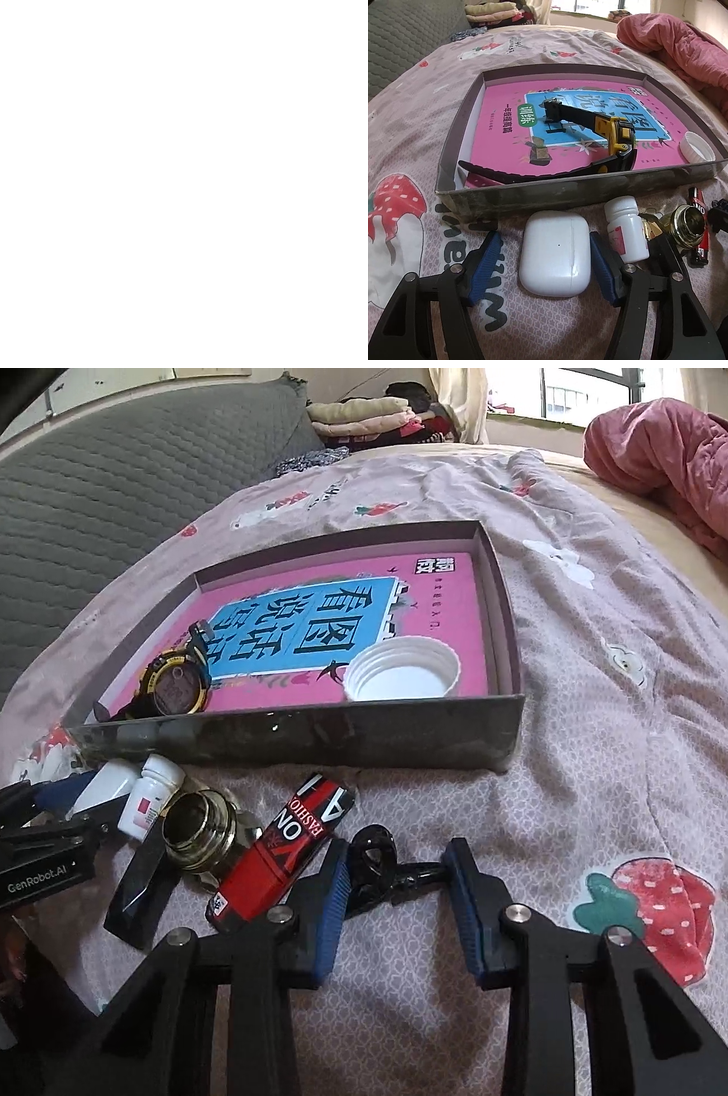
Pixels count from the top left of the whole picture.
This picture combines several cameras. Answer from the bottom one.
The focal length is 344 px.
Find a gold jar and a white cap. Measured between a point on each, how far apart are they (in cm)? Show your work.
Gold jar: pixel (197, 827), depth ≈ 11.4 cm
White cap: pixel (404, 671), depth ≈ 15.3 cm
Gap in the image plane ≈ 10.4 cm
Depth gap = 15.3 - 11.4 = 3.9 cm
Distance = √(gap in the image plane² + depth gap²) = √(10.4² + 3.9²) = 11.1 cm
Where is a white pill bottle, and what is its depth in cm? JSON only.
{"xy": [149, 797], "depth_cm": 14.3}
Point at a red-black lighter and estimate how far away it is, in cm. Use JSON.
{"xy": [287, 850], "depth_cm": 12.5}
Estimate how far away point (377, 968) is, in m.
0.100
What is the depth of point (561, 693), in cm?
14.3
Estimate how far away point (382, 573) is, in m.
0.248
